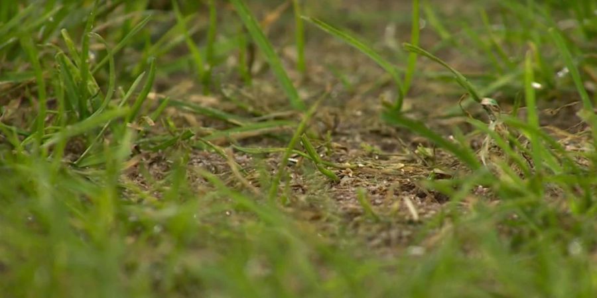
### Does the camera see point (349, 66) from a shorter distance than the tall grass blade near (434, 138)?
nope

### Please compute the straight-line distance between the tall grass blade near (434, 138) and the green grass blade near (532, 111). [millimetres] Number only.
36

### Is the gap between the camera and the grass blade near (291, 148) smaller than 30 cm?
nope

